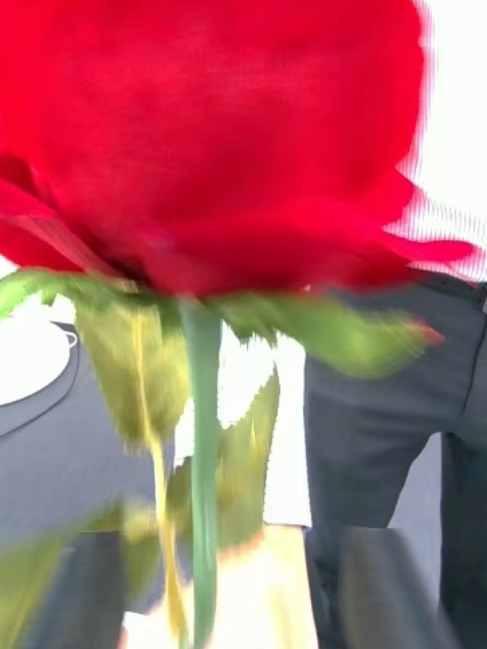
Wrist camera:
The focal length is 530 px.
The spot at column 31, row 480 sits 158.8 centimeters from the camera.
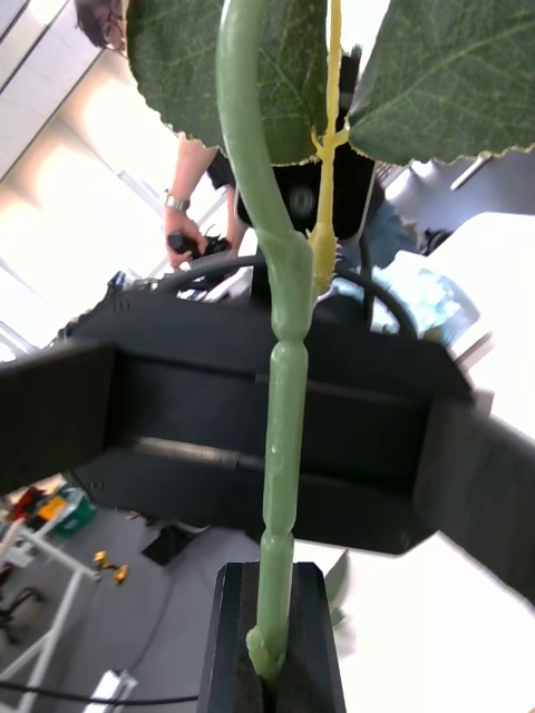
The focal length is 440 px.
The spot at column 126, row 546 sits 328.9 centimeters from the camera.
